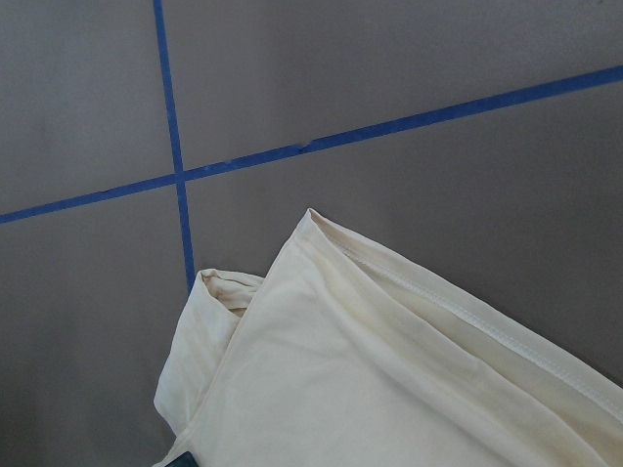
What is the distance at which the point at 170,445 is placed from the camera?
0.432 metres

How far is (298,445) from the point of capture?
0.377 metres

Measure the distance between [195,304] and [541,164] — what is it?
307 millimetres

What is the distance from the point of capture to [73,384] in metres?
0.479

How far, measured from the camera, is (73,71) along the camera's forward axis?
487mm

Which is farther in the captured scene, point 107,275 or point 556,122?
point 107,275

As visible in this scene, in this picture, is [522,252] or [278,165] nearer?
[522,252]

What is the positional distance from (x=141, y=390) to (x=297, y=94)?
32.1 cm

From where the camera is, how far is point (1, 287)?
52.4cm

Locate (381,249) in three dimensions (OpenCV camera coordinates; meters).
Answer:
(0.055, 0.013, 0.356)

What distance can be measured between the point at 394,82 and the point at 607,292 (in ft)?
0.703

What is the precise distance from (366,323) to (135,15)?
0.381 metres

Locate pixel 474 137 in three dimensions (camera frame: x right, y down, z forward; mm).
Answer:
(121, -72, 335)

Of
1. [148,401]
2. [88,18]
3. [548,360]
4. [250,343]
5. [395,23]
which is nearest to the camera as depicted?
[548,360]

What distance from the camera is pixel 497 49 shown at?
33.1 centimetres

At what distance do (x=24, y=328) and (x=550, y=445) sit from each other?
1.728 ft

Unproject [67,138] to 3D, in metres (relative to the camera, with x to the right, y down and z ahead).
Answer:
(-0.263, -0.103, 0.488)

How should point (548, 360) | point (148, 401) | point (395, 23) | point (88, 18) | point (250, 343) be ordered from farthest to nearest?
point (88, 18), point (148, 401), point (250, 343), point (395, 23), point (548, 360)

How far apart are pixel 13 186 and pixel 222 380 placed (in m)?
0.342

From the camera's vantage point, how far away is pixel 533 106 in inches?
12.66

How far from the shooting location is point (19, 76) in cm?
52.0

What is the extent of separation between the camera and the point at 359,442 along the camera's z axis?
1.179 feet

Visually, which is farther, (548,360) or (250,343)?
(250,343)
